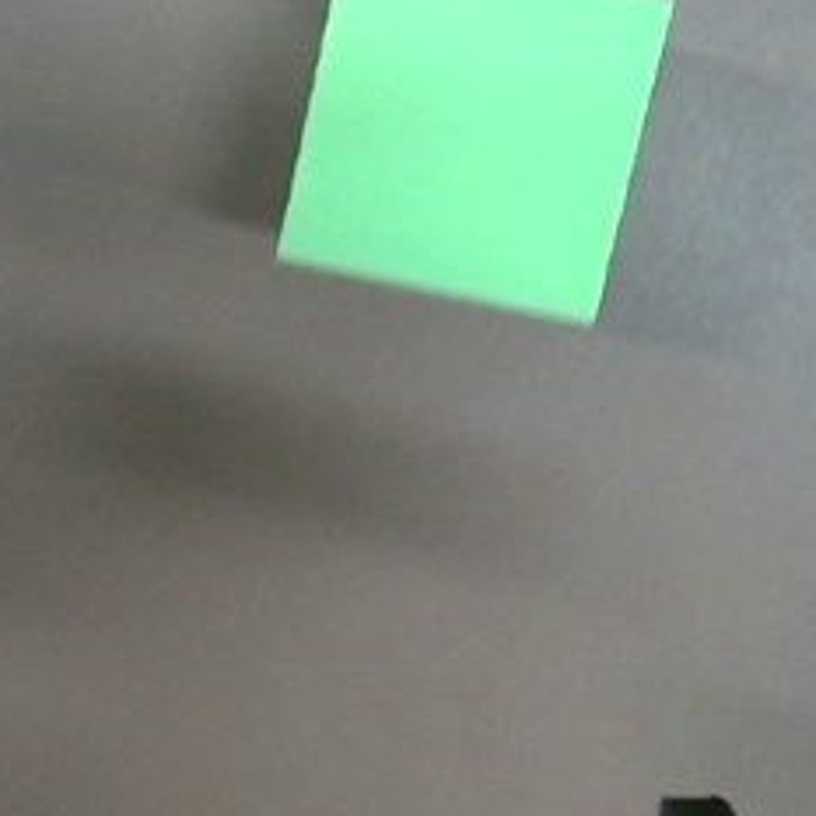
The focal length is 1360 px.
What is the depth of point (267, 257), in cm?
31.5
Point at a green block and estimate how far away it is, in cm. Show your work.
Location: (481, 85)
Opposite edges: (314, 95), (633, 163)
Apparent size = √((633 − 314)² + (163 − 95)²) = 326 px
Actual size ≈ 5.9 cm
Distance from the camera = focal length × actual size / apparent size = 1360 × 5.9 / 326 = 24.6 cm
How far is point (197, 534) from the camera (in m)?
0.325
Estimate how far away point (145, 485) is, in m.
0.324
